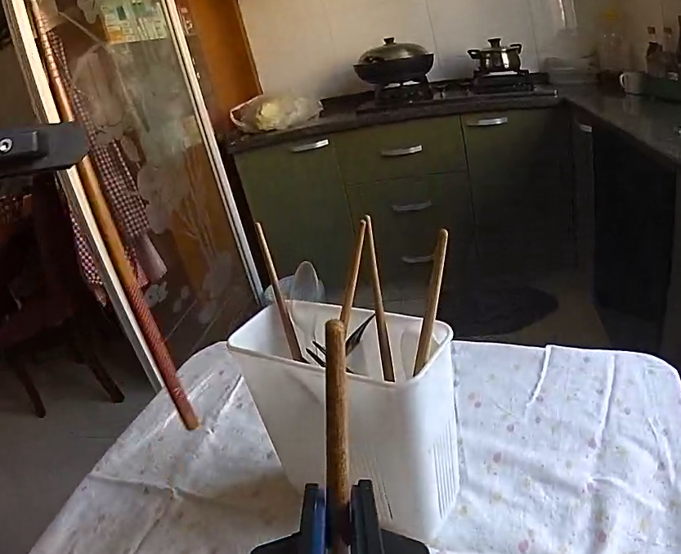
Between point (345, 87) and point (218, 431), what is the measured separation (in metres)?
2.06

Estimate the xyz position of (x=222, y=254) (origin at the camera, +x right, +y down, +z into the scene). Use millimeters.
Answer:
(-431, -89, 1831)

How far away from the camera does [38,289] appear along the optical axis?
6.772ft

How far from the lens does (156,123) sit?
1.49 m

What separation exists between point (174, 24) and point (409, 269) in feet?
4.34

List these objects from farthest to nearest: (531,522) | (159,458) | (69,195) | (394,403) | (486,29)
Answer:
(486,29)
(69,195)
(159,458)
(531,522)
(394,403)

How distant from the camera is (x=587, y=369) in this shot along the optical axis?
45.6 centimetres

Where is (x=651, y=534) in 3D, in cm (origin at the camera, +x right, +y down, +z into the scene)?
(23.0, 17.2, 27.8)

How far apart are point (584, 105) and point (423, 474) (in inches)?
59.85

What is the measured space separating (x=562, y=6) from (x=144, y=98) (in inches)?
70.67

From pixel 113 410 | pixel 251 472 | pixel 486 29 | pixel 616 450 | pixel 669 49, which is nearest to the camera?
pixel 616 450

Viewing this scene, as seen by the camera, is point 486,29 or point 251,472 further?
point 486,29

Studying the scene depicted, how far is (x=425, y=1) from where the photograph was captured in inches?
79.20

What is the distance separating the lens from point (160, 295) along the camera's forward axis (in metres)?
1.41

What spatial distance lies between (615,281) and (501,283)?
66.3 cm

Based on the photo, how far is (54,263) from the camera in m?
1.64

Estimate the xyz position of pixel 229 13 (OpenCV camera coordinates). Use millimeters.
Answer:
(-492, -1249, 2080)

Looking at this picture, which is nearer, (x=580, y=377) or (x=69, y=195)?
(x=580, y=377)

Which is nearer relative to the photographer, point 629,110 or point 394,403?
point 394,403

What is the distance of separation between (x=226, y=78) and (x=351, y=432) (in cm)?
202.4

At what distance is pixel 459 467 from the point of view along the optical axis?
382mm

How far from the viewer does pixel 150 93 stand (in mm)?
1473

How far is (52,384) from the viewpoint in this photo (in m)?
2.17
